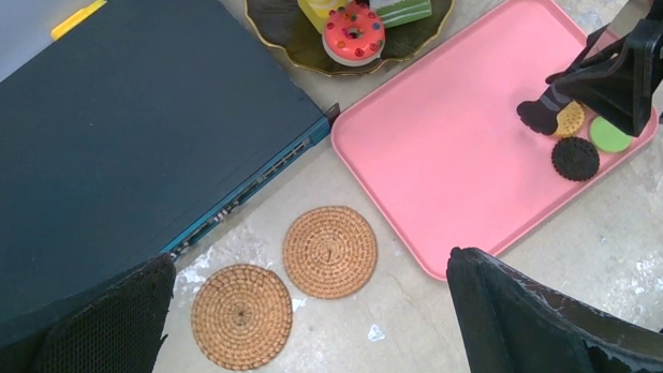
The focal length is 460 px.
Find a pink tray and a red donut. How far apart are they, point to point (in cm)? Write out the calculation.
Pink tray: pixel (444, 158), depth ≈ 50.3 cm
Red donut: pixel (353, 32), depth ≈ 49.8 cm
Difference across the image ≈ 16.8 cm
Depth difference = 50.3 - 49.8 = 0.5 cm
Total distance = √(difference across the image² + depth difference²) = √(16.8² + 0.5²) = 16.8 cm
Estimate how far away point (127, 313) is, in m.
0.11
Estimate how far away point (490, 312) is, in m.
0.11
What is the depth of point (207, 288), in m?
0.49
